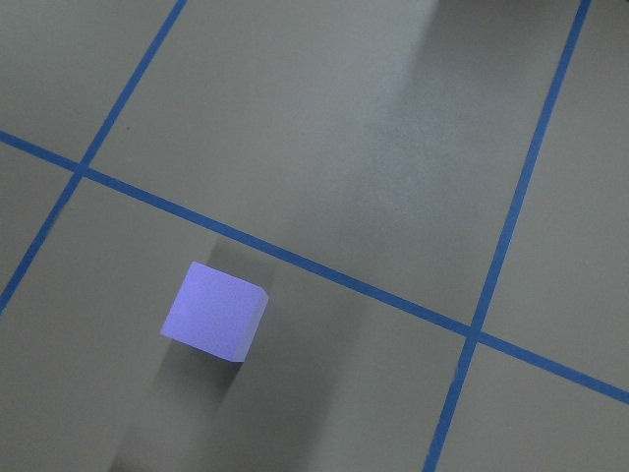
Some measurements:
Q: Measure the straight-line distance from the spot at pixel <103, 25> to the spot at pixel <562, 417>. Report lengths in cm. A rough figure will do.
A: Around 59 cm, point to point.
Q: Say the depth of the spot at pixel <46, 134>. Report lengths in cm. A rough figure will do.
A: I'd say 45 cm.
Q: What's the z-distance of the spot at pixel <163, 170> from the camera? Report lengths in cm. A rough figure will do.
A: Roughly 44 cm from the viewpoint.
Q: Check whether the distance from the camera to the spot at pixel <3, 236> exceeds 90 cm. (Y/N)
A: N
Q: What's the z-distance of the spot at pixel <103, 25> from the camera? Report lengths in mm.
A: The spot at pixel <103, 25> sits about 482 mm away.
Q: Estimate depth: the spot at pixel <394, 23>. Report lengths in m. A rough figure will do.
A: The camera is 0.49 m from the spot at pixel <394, 23>.
